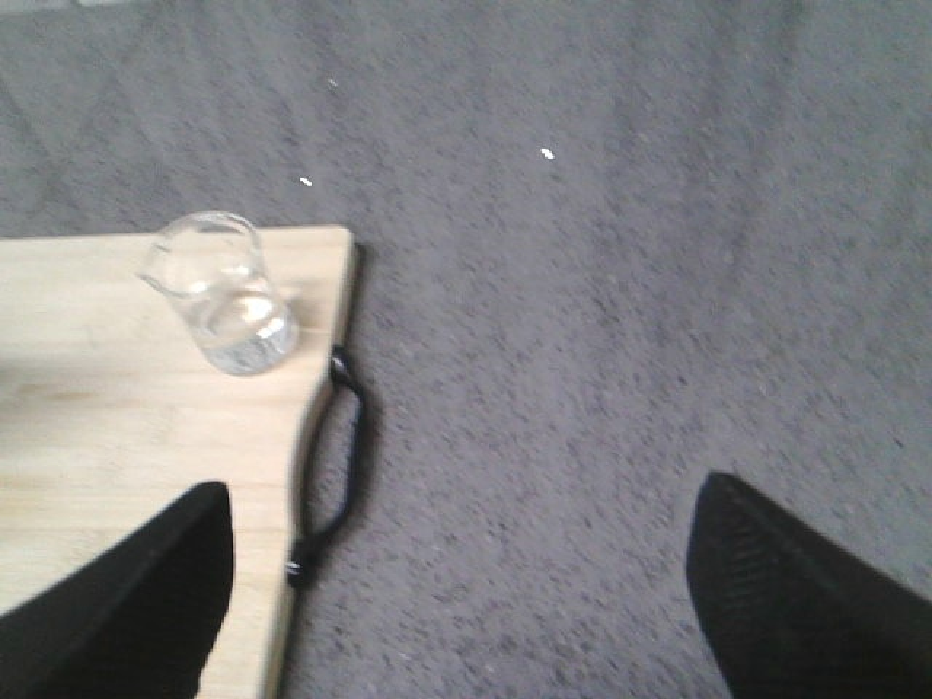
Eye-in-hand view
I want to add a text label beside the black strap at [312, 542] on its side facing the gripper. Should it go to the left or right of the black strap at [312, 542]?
right

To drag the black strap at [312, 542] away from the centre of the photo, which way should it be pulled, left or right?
left

